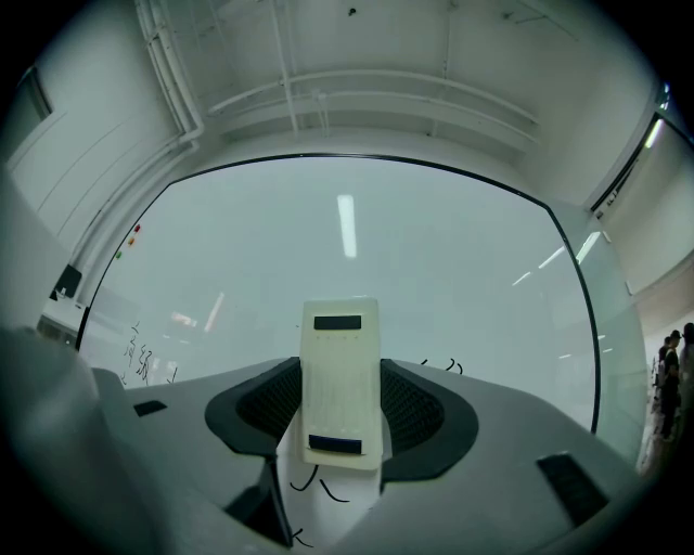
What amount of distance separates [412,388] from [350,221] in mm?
170

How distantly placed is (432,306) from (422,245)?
0.067 m

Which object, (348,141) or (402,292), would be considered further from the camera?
(348,141)

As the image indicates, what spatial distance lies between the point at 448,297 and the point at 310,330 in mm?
121

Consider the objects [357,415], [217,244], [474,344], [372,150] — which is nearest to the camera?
[357,415]

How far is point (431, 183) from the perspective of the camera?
21.7 centimetres

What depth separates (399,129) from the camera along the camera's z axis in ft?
4.488

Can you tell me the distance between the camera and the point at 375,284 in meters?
0.146

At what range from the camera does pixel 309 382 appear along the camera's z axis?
0.099m

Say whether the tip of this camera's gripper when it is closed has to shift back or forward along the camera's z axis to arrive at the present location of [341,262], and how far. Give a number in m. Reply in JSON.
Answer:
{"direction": "forward", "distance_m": 0.053}

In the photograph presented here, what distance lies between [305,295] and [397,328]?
8.5cm

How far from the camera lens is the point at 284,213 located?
0.204 m

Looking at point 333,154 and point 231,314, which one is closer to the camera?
point 231,314

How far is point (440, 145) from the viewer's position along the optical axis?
1.183m

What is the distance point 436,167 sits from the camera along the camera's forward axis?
0.242 meters

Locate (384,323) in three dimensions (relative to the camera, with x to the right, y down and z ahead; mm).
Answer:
(32, 36, 129)

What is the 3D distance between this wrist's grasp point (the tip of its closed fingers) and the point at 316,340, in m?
0.017

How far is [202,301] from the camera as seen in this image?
0.497 feet

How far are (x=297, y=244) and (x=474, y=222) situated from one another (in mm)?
224

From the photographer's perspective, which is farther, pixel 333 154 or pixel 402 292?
pixel 333 154

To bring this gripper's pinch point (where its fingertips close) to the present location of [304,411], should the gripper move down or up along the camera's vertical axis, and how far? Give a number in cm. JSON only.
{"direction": "down", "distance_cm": 3.8}

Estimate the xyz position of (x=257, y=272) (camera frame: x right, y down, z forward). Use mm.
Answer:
(-93, -7, 163)

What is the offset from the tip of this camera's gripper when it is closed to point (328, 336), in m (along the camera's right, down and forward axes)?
(-0.004, -0.014, 0.001)

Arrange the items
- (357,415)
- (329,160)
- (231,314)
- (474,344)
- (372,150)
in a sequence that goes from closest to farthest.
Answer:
1. (357,415)
2. (474,344)
3. (231,314)
4. (329,160)
5. (372,150)

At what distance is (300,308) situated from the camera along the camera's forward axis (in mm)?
140

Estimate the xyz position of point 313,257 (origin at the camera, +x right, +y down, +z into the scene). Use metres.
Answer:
(-0.032, -0.022, 0.165)

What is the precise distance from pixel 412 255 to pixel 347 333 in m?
0.103
